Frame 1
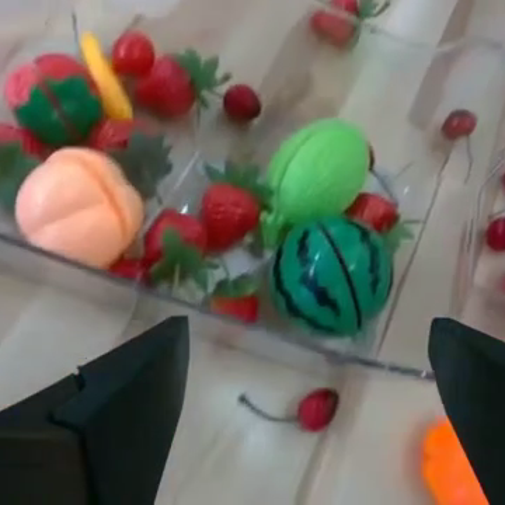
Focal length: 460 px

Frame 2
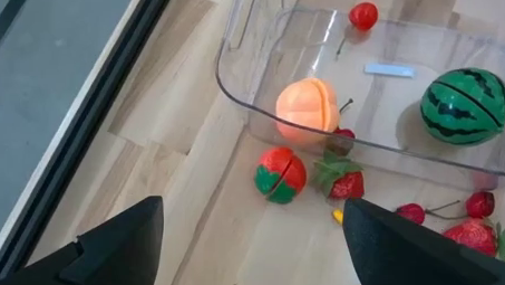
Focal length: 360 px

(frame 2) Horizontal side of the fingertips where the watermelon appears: right
